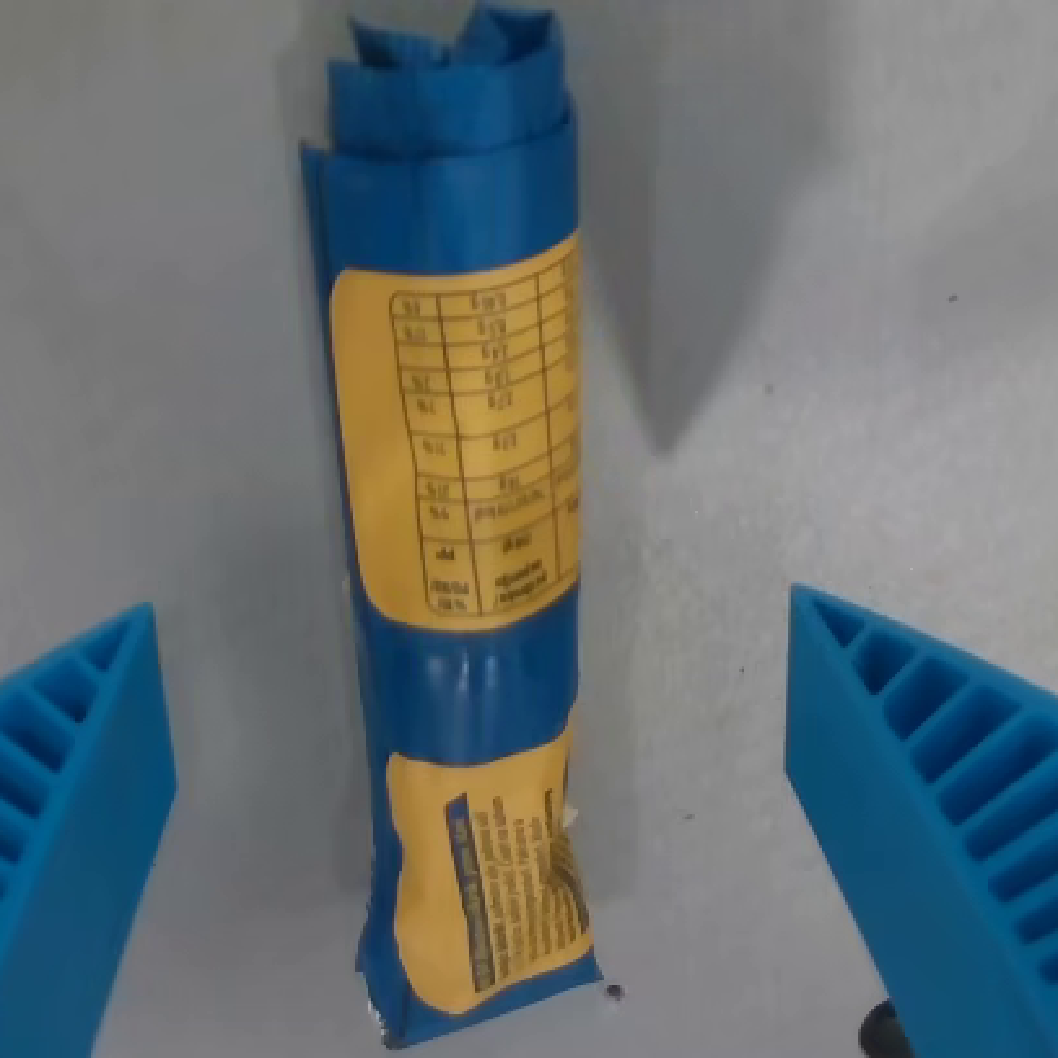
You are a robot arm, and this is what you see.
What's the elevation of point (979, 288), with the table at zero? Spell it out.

Zero centimetres.

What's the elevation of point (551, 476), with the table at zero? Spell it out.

Three centimetres.

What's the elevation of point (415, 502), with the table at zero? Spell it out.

Three centimetres.

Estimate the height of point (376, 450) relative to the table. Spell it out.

Three centimetres.

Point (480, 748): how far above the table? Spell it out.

Three centimetres.

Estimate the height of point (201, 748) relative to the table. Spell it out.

Zero centimetres.

